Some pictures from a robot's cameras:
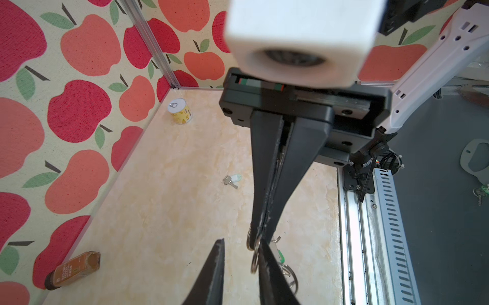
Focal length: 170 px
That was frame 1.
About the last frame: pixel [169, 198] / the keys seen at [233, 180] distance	202 mm.
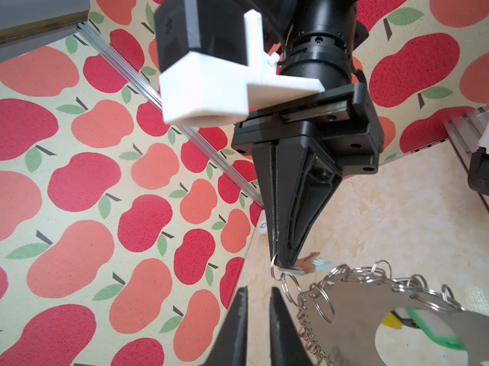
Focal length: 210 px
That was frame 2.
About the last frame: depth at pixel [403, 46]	459 mm.
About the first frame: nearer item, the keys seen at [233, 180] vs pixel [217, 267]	Pixel [217, 267].
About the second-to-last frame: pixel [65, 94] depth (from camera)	482 mm.
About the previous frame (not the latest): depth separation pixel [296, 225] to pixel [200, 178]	115 mm.
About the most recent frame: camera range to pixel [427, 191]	460 mm.
